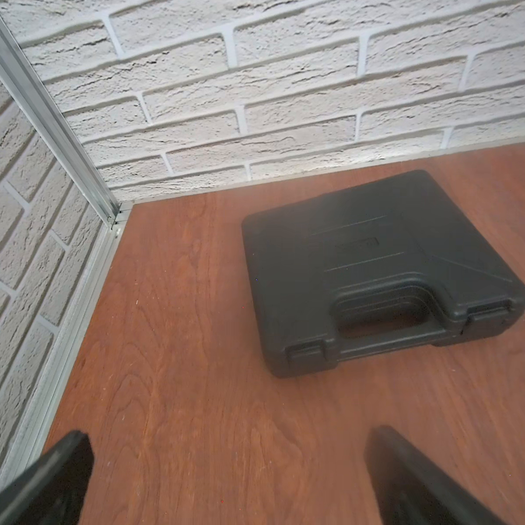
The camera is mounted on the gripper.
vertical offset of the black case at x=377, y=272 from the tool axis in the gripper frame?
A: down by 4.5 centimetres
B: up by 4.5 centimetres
A: down by 4.5 centimetres
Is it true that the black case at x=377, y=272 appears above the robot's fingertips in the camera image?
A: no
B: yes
B: yes
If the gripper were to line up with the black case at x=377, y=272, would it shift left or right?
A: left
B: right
B: right
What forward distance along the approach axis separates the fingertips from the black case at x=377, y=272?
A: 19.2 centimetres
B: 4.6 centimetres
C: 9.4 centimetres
A: 19.2 centimetres
